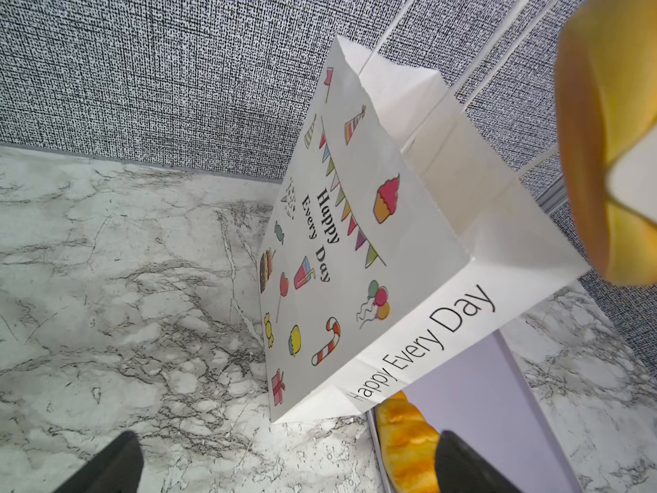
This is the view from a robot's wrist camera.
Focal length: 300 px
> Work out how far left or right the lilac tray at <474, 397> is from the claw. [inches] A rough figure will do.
Right: 10 in
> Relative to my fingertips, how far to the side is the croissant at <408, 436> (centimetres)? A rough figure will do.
Right: 13 cm
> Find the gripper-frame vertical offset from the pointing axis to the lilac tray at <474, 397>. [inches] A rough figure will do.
Down: 9 in
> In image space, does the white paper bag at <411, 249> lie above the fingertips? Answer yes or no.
Yes
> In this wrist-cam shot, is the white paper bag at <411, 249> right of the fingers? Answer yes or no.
Yes
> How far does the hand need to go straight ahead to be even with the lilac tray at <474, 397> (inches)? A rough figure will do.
9 in
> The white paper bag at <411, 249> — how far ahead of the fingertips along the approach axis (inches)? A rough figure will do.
3 in
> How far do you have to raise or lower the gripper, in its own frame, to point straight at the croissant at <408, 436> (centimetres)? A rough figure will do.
Down: 19 cm
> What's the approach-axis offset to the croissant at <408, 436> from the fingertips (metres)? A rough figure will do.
0.15 m
